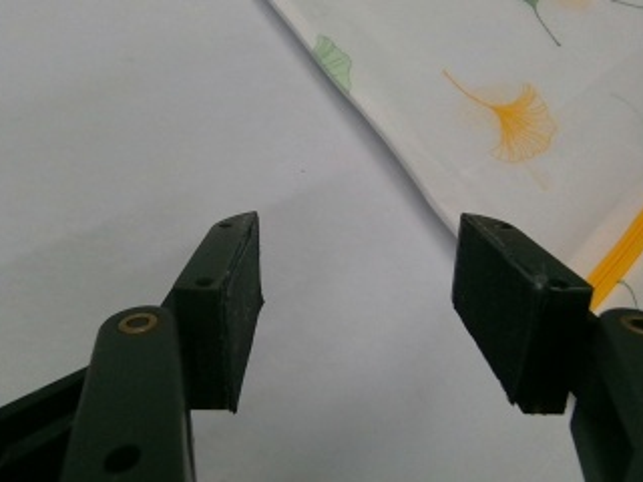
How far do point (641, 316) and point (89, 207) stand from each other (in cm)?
15.3

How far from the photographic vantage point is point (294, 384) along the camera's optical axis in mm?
146

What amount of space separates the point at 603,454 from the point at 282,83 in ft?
0.542

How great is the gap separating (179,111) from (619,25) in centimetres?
26.5

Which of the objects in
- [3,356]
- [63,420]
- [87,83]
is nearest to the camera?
[63,420]

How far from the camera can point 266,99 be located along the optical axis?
179 mm

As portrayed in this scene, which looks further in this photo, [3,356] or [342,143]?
[342,143]

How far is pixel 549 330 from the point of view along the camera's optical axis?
74 millimetres

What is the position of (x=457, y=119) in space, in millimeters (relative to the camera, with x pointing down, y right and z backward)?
(-56, 63, -203)

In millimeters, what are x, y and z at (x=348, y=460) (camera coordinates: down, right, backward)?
(72, 9, -143)

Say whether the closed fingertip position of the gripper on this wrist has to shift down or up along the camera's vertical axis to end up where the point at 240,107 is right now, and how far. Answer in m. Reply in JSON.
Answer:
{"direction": "up", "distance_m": 0.056}

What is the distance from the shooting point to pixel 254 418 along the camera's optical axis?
139 mm

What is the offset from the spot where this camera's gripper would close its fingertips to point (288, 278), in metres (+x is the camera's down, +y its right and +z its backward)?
(0.011, -0.020, -0.045)

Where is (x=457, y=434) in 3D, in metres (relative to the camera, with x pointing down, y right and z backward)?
(0.069, 0.048, -0.155)

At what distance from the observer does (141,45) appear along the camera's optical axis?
6.76 inches

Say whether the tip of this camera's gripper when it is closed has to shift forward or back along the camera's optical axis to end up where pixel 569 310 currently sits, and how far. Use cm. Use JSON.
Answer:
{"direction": "back", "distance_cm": 3.9}

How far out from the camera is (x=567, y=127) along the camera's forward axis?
8.69 inches

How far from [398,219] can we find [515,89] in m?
0.104

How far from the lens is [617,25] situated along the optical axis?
26.2 centimetres

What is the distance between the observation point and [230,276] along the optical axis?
8.0 centimetres

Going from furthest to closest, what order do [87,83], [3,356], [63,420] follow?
[87,83]
[3,356]
[63,420]

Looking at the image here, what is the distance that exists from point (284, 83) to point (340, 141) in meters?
0.035

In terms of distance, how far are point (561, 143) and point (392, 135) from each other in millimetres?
92

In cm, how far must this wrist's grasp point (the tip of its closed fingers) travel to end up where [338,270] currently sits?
5.2

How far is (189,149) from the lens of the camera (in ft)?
0.535

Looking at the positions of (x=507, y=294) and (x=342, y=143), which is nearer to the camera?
(x=507, y=294)

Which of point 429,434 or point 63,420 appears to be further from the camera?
point 429,434
